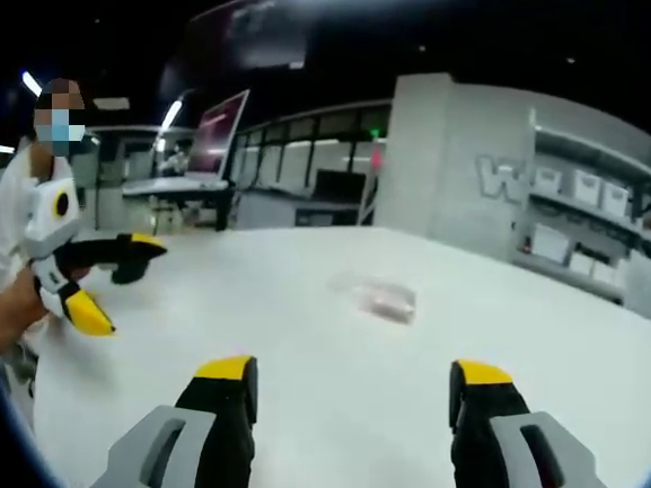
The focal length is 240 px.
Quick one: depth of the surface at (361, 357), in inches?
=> 7.4 in
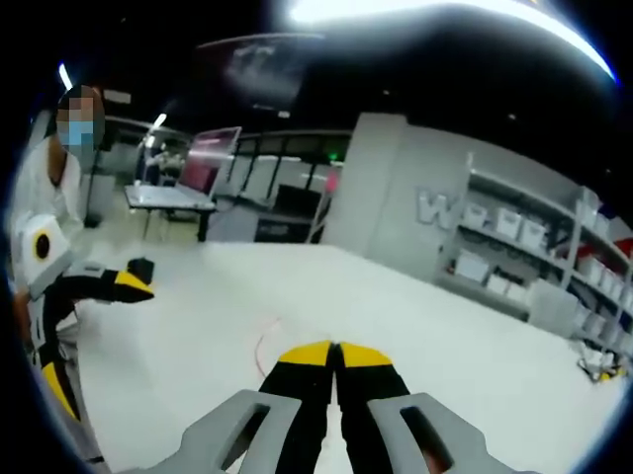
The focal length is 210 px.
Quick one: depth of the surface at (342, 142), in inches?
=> 106.9 in
